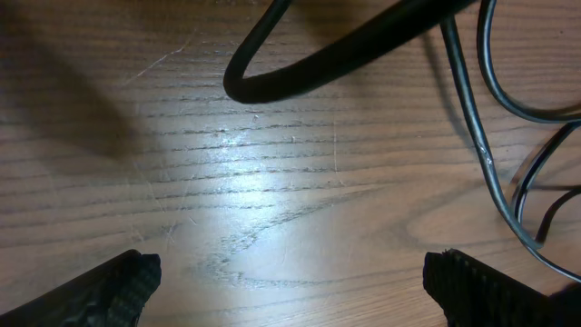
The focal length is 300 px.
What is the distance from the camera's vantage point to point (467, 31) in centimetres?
12.9

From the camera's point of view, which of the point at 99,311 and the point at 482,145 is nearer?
the point at 99,311

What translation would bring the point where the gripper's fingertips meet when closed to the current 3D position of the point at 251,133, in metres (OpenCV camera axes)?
(-0.016, -0.046, 0.027)

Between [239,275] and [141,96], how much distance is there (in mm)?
107

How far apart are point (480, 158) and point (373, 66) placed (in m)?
0.092

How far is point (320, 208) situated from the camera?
6.15 inches

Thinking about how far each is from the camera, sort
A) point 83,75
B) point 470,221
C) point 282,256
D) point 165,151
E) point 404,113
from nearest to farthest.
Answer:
point 83,75 < point 165,151 < point 404,113 < point 282,256 < point 470,221

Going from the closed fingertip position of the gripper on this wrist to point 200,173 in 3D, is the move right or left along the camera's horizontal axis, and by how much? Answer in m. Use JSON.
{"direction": "left", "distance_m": 0.038}

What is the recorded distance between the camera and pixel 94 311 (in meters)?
0.070

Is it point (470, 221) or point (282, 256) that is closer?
point (282, 256)

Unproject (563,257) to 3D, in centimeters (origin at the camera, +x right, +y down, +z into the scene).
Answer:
(26.4, 9.2, 28.6)

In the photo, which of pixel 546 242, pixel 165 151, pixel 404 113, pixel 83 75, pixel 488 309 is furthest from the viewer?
pixel 546 242

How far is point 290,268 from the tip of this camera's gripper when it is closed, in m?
0.082

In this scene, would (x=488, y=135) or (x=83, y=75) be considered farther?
(x=488, y=135)

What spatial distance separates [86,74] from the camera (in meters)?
0.095

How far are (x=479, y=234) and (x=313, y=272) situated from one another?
13.2cm

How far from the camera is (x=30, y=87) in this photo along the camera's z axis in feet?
0.301

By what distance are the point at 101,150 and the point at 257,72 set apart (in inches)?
2.54

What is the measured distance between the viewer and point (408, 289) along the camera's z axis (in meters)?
0.226

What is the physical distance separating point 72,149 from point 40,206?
2.9 cm

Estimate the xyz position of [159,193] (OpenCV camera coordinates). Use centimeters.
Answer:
(-5.6, 1.2, 12.4)

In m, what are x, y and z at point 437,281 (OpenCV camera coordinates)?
(0.046, 0.037, 0.093)

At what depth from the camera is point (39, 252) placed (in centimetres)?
12.1

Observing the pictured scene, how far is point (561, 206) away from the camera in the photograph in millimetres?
235

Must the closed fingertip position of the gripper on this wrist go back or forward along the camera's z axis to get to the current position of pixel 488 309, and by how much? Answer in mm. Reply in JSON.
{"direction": "back", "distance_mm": 25}

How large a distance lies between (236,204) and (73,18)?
89 mm

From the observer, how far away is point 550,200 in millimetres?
225
